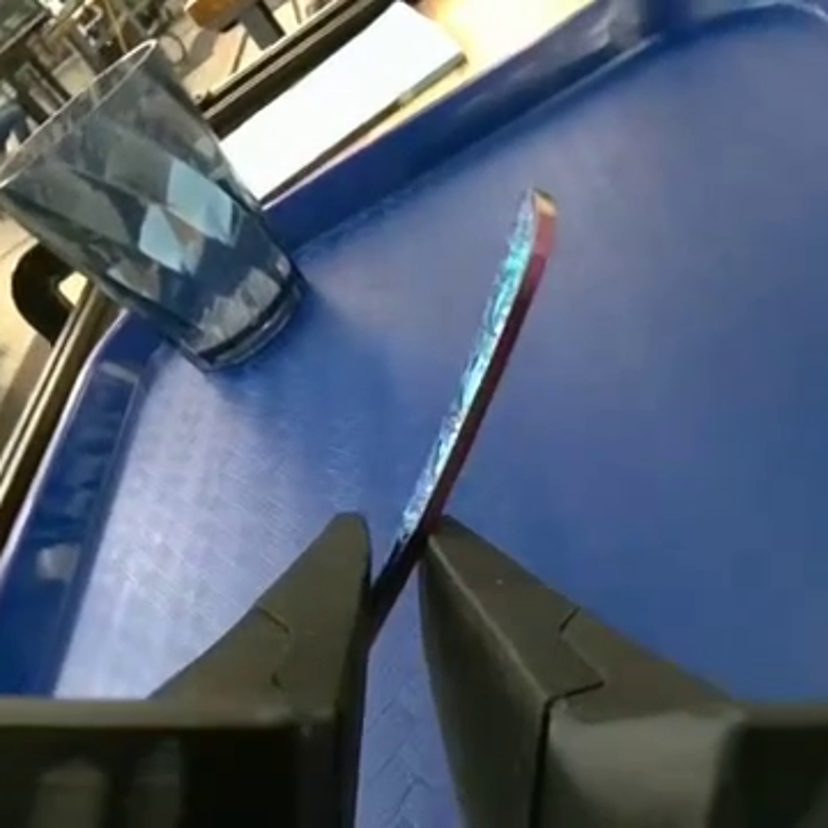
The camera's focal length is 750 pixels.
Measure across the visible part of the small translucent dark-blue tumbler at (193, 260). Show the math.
Physical size ≈ 13.3 cm
Endpoints: (63, 108), (266, 344)
Apparent size = √((266 - 63)² + (344 - 108)²) = 311 px
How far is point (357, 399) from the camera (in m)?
0.26
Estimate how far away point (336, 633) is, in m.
0.07
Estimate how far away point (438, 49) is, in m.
0.43
